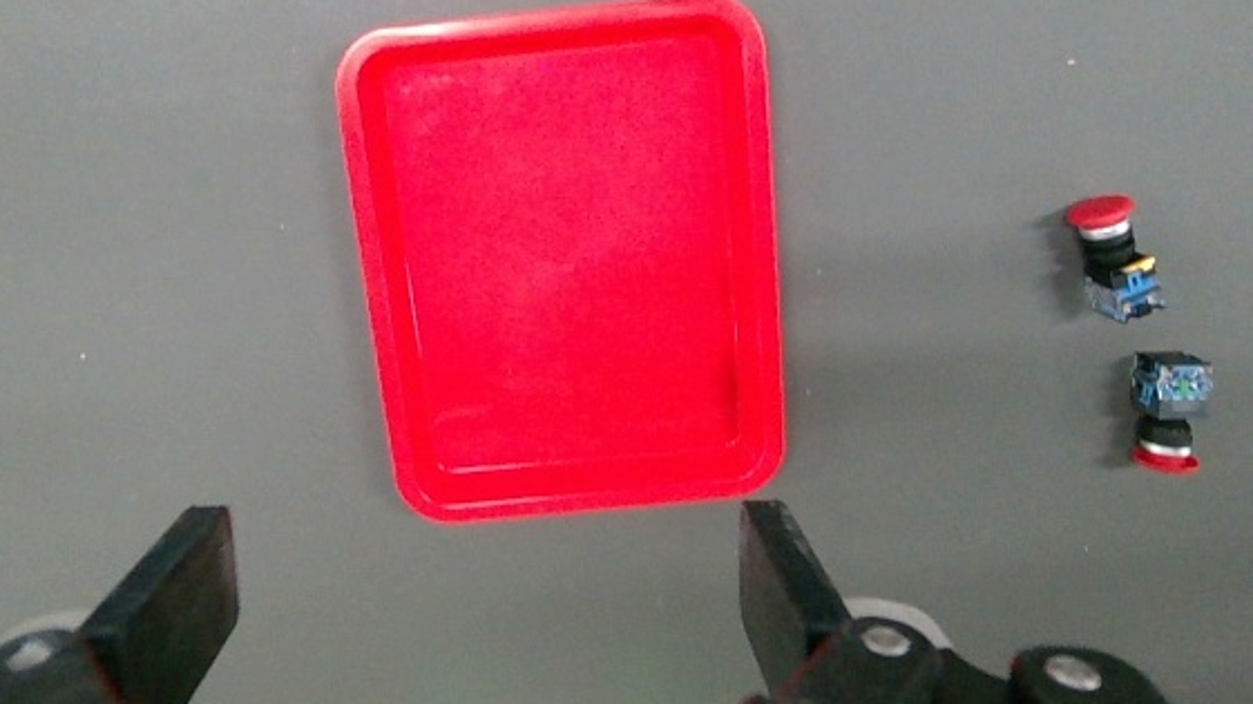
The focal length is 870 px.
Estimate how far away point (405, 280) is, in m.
0.58
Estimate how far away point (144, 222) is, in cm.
57.9
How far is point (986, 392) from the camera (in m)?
0.60
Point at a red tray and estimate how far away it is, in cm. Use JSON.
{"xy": [561, 168], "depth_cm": 57.1}
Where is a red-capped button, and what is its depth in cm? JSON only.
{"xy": [1106, 211], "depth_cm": 55.3}
